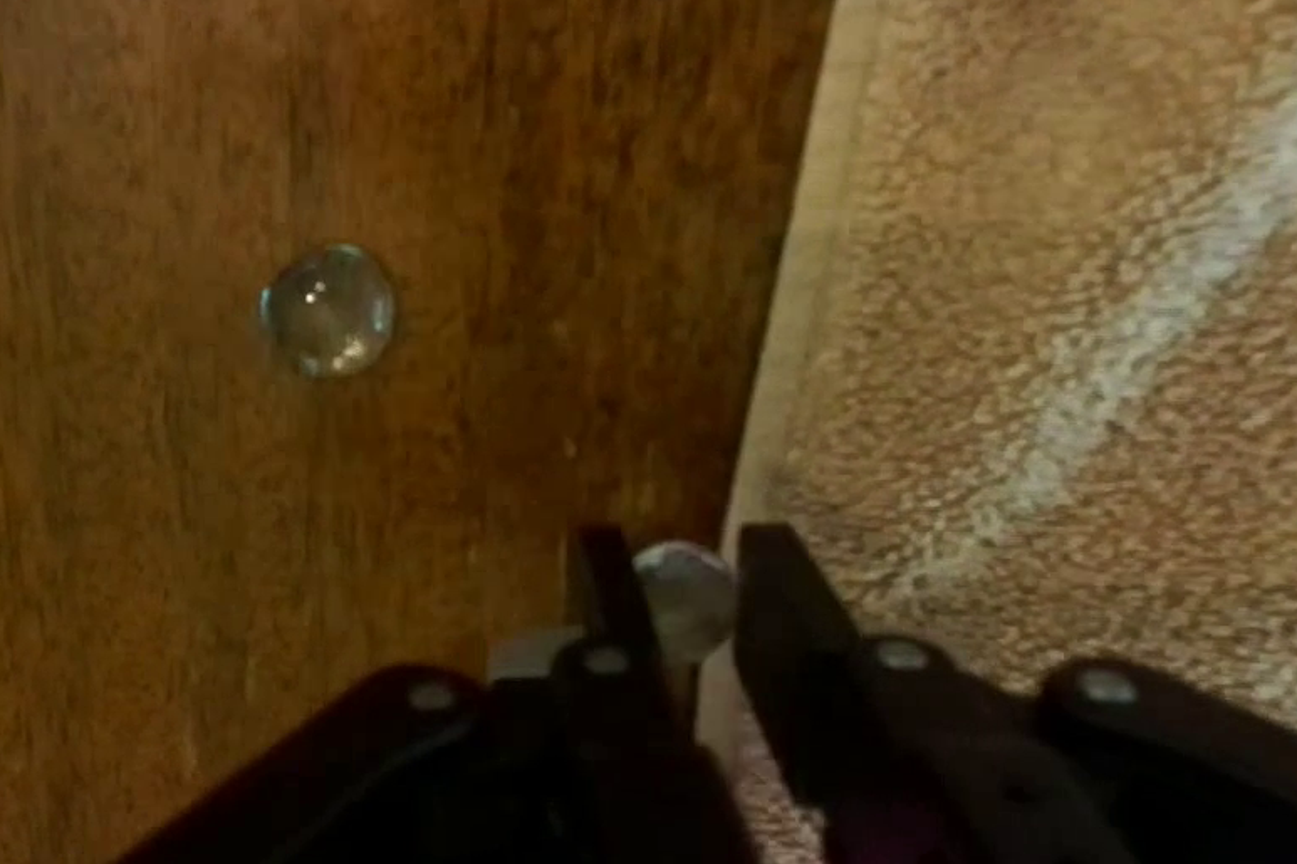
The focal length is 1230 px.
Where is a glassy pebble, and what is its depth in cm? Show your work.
Position in the image: (329, 297)
Opposite edges: (274, 343), (390, 285)
Apparent size = √((390 − 274)² + (343 − 285)²) = 130 px
True size ≈ 1.9 cm
Depth = focal length × true size ÷ apparent size = 1230 × 1.9 ÷ 130 = 18.0 cm
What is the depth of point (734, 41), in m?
0.169
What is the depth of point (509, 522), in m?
0.190
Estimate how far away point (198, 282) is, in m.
0.179
